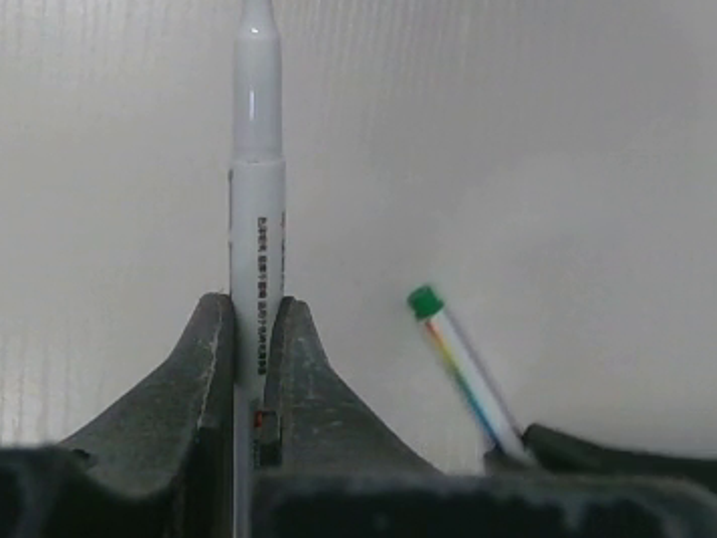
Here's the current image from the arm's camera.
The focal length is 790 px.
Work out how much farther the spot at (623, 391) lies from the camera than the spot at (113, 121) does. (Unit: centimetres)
3.5
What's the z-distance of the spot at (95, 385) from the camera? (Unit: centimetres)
23.9
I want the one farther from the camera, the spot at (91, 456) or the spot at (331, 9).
spot at (331, 9)
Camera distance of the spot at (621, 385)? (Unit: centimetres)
26.5
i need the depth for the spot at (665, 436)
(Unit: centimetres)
27.0
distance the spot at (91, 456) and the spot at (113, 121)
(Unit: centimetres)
17.4
